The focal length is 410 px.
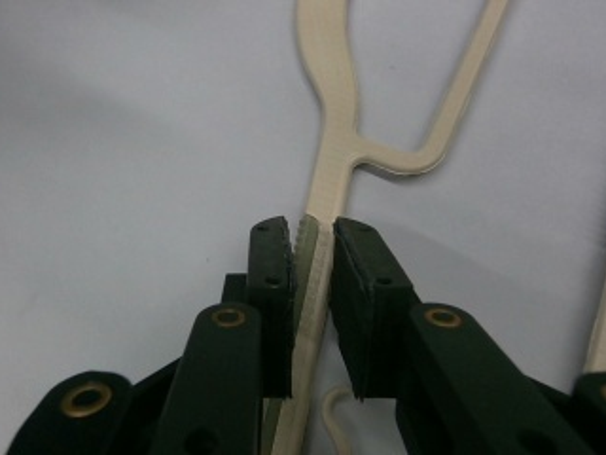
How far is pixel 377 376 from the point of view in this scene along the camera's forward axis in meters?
0.074

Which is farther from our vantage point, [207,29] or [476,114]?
[207,29]

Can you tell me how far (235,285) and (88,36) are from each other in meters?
0.128

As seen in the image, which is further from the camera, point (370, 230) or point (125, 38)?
point (125, 38)

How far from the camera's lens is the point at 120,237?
108 mm

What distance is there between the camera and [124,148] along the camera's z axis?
0.415ft

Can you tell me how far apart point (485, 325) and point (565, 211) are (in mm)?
48

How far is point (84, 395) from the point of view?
55 millimetres

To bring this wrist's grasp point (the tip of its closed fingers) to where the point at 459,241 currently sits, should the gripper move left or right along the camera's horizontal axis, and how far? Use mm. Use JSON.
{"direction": "right", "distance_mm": 34}

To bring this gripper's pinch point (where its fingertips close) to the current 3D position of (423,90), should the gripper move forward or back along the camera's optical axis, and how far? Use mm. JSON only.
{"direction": "forward", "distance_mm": 18}

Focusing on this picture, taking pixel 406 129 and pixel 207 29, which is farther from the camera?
pixel 207 29

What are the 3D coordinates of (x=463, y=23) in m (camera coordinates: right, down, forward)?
(0.054, -0.068, 0.142)

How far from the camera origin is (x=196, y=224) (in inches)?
3.98

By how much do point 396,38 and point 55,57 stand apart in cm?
12.5

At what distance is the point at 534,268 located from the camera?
0.105 m

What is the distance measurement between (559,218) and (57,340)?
13.1cm

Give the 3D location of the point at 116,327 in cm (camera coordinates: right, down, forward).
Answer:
(-4.3, 2.3, 9.2)

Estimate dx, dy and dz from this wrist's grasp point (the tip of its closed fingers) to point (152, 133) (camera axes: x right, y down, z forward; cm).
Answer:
(-4.6, -3.4, 0.7)

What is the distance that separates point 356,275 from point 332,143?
0.039 metres

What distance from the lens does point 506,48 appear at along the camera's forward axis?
135mm

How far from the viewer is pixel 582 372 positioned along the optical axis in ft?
0.280

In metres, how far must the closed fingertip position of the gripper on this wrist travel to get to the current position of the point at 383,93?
0.049

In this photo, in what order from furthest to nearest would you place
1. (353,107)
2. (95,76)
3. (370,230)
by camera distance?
(95,76), (353,107), (370,230)

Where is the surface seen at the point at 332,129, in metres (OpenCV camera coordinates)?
(0.007, -0.025, 0.106)

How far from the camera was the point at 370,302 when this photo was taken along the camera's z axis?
72 mm

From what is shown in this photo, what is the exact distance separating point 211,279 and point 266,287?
0.027 metres

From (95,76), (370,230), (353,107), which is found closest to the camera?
(370,230)
